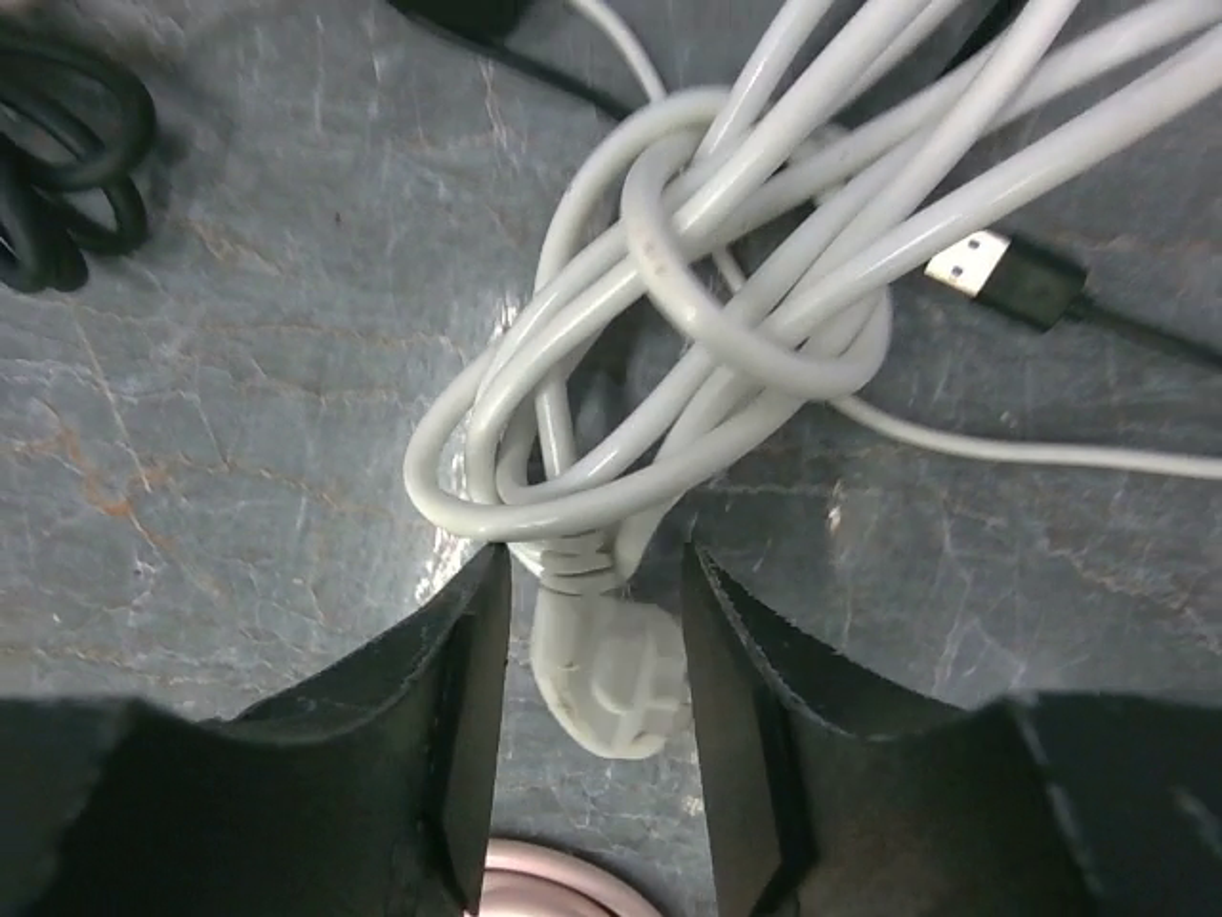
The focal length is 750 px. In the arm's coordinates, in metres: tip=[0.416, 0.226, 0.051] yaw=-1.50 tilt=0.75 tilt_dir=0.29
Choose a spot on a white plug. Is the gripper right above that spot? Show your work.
White plug: at (611, 684)
Going straight down, the gripper lands at: (607, 551)
Error right in the image ≈ 0.001 m
Error up in the image ≈ -0.028 m
Image right, in the arm's axes = (cos(yaw), sin(yaw)) = (cos(-1.50), sin(-1.50)) = (0.071, -0.997)
Image up, in the arm's axes = (-sin(yaw), cos(yaw)) = (0.997, 0.071)
Move = error right × image right + error up × image up = 0.001 × (0.071, -0.997) + (-0.028) × (0.997, 0.071) = (-0.028, -0.003) m
New position = tip + move = (0.416, 0.226) + (-0.028, -0.003) = (0.388, 0.223) m
Length of the move = √((-0.028)² + (-0.003)²) = 0.028 m
Lined up (within 0.02 m)? 0.028 ≥ 0.02, so no
